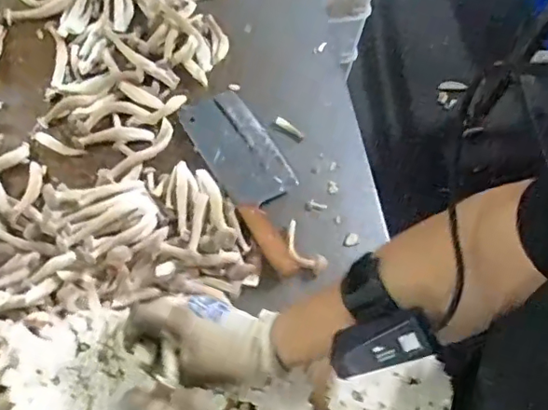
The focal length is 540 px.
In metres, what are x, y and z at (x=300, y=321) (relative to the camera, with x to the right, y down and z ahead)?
(0.022, 0.095, 0.436)

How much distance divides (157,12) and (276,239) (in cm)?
40.9

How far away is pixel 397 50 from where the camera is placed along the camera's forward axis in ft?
5.46

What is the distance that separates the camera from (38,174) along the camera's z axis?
0.76m

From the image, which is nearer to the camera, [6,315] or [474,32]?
[6,315]

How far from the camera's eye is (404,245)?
16.06 inches

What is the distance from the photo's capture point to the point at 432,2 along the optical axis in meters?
1.62

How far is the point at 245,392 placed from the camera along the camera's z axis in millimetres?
492

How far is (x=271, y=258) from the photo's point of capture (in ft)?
2.39

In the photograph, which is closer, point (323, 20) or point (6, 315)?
point (6, 315)

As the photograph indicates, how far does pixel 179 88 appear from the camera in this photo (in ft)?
2.72

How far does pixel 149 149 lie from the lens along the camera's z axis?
781 mm

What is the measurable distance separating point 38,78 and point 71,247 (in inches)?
12.22

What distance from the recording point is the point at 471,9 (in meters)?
1.57

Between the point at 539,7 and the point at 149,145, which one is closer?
the point at 149,145

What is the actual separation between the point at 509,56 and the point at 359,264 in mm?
1433

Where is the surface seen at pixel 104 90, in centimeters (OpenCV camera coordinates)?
(-25.5, -17.2, 81.1)

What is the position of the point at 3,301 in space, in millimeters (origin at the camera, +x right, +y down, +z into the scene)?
(-322, 115, 639)

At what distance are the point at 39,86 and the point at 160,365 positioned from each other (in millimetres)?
545

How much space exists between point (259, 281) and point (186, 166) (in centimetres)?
19.7

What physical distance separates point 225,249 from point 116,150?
0.730 feet

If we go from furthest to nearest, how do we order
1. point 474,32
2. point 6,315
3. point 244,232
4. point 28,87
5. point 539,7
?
1. point 474,32
2. point 539,7
3. point 28,87
4. point 244,232
5. point 6,315

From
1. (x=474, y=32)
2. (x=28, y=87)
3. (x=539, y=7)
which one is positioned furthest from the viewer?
(x=474, y=32)
